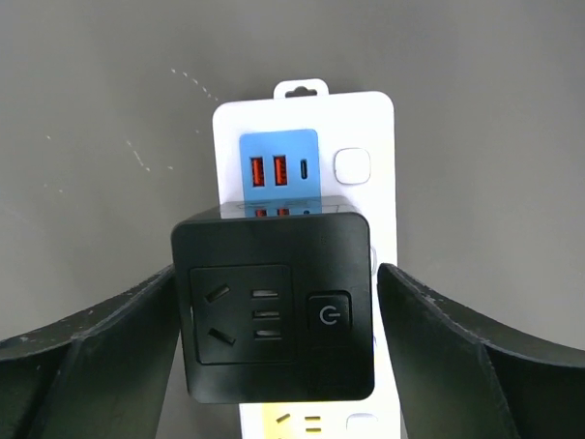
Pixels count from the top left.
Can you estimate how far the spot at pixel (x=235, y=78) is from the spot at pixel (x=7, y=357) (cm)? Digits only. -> 16.0
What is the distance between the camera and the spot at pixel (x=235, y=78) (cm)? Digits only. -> 19.0
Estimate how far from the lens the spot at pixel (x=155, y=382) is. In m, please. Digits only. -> 0.112
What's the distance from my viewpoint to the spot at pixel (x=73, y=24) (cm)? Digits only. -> 18.9
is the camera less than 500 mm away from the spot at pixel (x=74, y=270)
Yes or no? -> yes
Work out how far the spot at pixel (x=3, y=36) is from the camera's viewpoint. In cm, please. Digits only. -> 19.1
